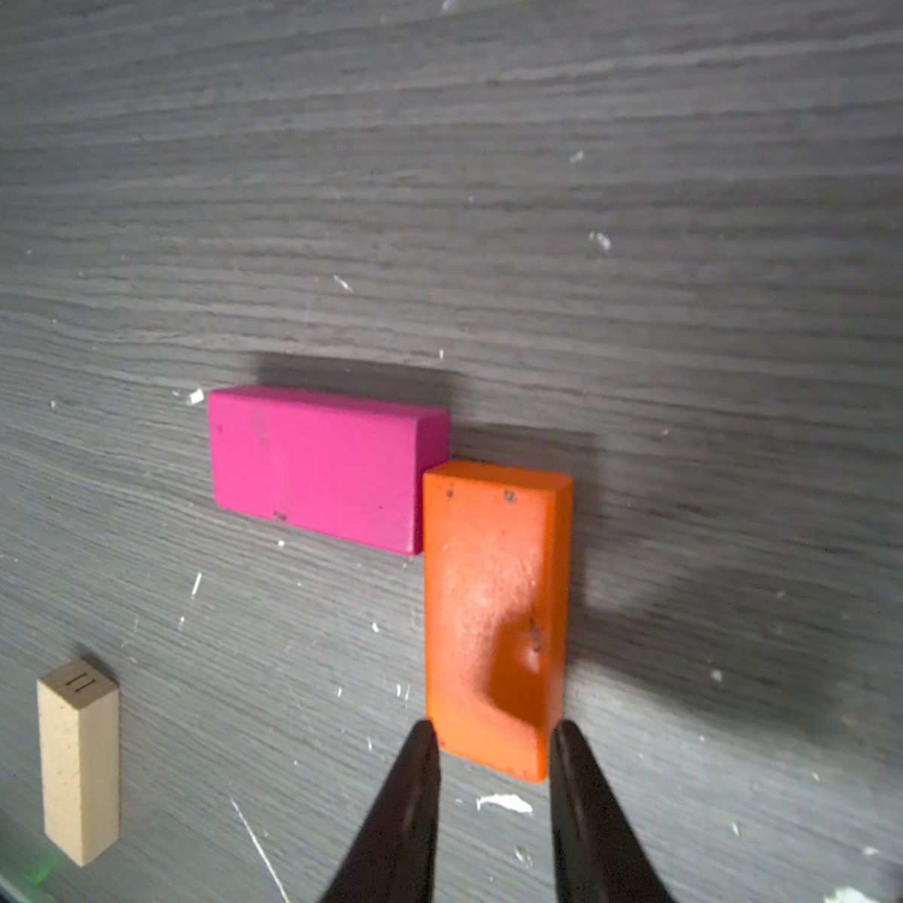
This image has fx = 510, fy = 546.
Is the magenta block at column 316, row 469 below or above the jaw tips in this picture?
above

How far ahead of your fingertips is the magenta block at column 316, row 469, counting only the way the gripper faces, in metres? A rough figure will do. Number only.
0.04

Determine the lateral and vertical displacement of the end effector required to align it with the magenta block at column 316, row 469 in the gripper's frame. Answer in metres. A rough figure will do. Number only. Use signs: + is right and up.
-0.04, +0.03

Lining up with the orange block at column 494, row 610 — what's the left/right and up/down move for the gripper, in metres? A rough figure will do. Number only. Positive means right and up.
+0.00, +0.02

